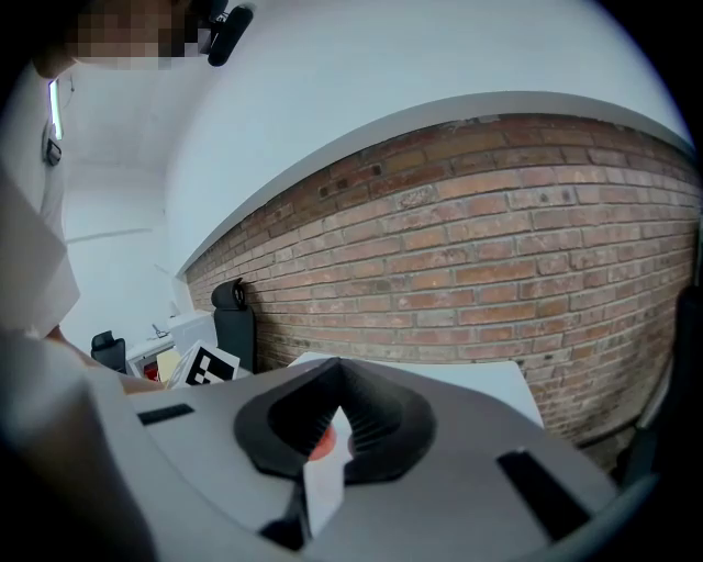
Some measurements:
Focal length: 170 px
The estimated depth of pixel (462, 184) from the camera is 342mm.
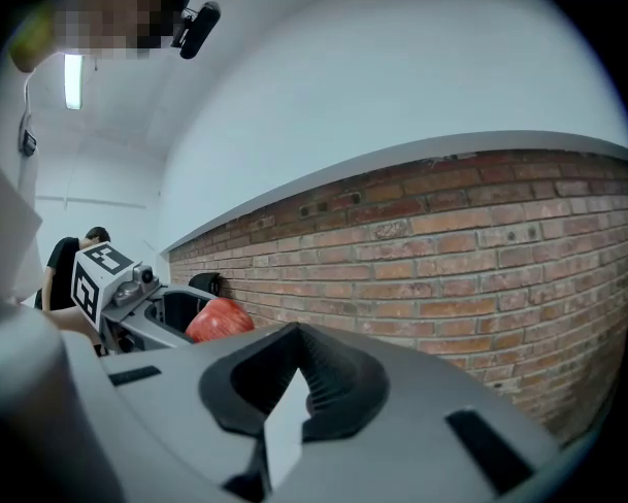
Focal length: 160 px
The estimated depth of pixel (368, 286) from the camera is 447mm.
